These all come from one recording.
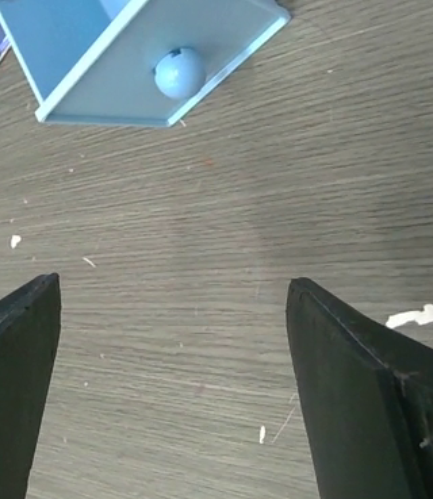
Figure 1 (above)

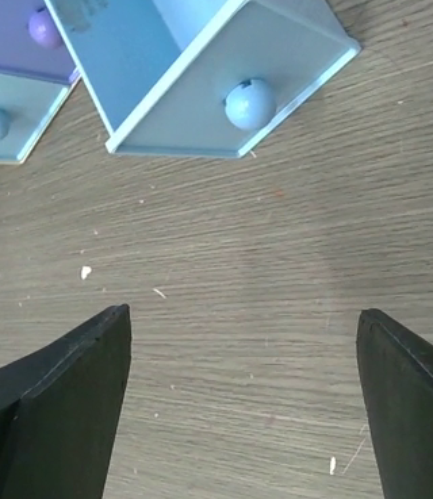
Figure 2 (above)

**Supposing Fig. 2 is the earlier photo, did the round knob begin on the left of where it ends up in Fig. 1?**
no

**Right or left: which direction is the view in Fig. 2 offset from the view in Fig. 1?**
left

